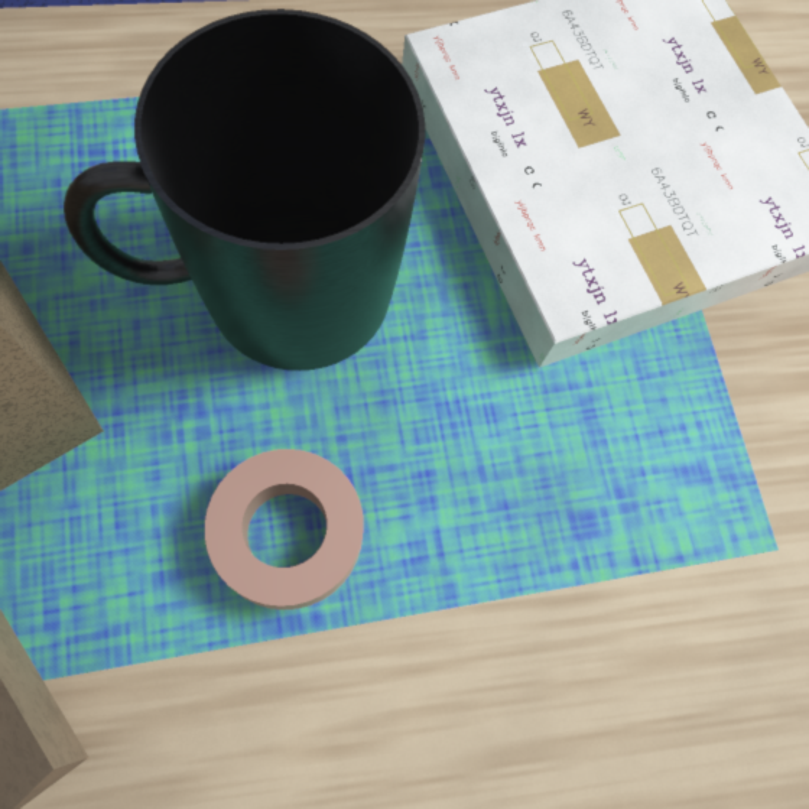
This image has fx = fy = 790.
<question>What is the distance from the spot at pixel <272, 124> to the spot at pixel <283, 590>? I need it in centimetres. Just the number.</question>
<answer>18</answer>
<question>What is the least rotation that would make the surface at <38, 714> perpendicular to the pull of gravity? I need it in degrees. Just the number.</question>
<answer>90</answer>
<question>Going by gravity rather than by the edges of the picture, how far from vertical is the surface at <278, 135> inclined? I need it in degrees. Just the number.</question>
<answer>2</answer>
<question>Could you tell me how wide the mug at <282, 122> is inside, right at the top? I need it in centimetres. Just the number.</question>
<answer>9</answer>
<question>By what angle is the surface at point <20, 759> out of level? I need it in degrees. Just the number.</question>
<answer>45</answer>
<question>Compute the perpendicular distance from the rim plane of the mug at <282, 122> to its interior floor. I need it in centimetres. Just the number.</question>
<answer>11</answer>
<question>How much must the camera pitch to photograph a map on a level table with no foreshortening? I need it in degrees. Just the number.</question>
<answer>19</answer>
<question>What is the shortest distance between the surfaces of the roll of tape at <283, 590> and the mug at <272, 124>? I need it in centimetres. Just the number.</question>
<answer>4</answer>
